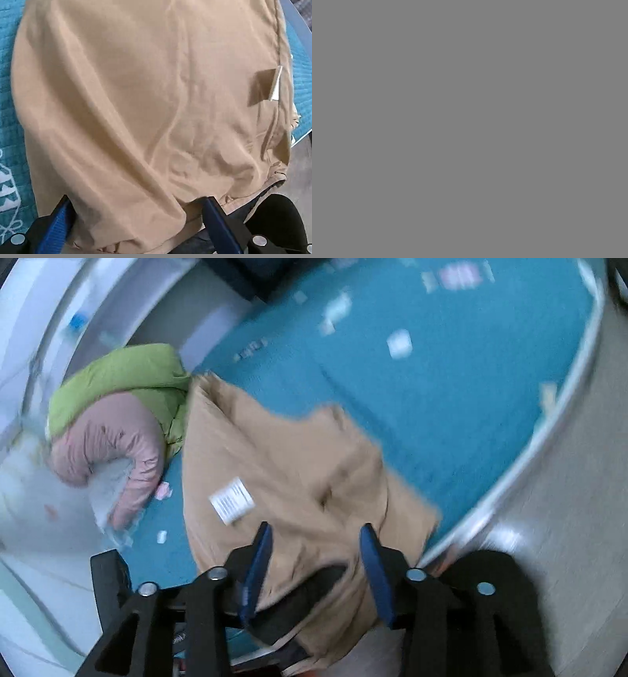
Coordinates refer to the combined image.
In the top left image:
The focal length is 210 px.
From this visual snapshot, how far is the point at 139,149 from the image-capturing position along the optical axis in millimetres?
105

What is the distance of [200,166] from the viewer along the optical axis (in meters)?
0.125

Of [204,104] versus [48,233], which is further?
[204,104]

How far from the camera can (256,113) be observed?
150 millimetres

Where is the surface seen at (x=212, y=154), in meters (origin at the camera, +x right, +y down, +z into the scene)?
(0.036, 0.017, 0.127)

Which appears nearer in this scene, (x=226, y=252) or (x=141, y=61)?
(x=226, y=252)

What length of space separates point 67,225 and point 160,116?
7.7 centimetres

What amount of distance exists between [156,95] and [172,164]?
4.0 centimetres

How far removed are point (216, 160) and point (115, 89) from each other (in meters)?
0.077

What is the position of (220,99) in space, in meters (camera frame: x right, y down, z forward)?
(0.041, -0.018, 0.126)

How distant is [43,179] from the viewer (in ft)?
0.358

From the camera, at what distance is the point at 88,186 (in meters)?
0.089

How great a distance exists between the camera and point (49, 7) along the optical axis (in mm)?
88

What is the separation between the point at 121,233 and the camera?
9.1 centimetres

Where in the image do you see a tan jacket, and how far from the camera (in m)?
[148,80], 0.106 m

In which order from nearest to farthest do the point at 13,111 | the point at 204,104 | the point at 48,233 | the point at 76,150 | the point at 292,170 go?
the point at 48,233, the point at 76,150, the point at 204,104, the point at 13,111, the point at 292,170

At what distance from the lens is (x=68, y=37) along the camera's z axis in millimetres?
91

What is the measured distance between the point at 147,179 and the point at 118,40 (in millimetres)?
72
